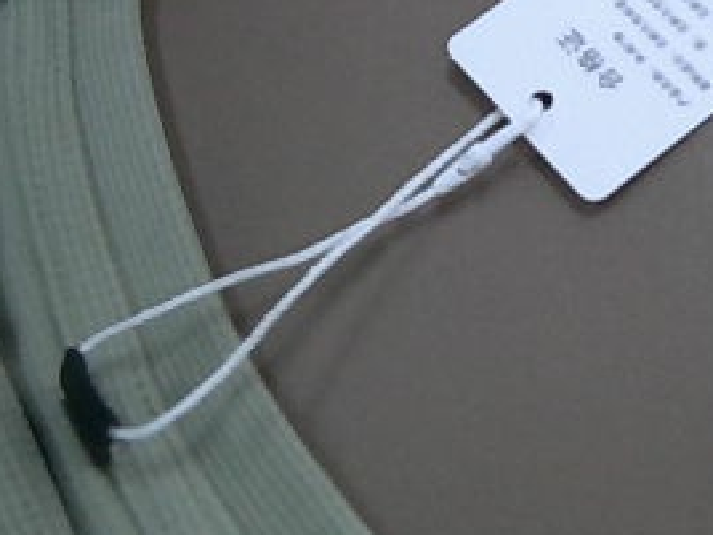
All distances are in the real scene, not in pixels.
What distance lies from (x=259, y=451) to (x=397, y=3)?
8.3 cm

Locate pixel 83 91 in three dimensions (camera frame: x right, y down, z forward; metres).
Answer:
(-0.049, -0.032, 0.228)

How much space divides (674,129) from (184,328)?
87 millimetres

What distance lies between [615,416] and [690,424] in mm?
11

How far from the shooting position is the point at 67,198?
0.723ft

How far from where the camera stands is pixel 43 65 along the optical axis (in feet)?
0.763

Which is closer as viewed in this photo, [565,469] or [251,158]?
[565,469]

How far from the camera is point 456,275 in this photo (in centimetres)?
19.8

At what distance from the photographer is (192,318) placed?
0.206 metres

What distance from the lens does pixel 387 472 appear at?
189 millimetres

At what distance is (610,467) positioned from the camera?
181 millimetres

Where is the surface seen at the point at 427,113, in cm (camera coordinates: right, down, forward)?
(1.2, -2.7, 21.0)

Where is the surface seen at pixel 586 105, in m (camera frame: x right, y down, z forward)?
(0.039, -0.027, 0.203)

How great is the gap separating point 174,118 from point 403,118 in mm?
42

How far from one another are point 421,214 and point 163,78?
0.185ft

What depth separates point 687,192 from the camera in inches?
7.62

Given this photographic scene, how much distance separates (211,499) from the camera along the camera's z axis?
0.194 metres

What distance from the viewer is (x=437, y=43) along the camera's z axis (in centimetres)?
21.5
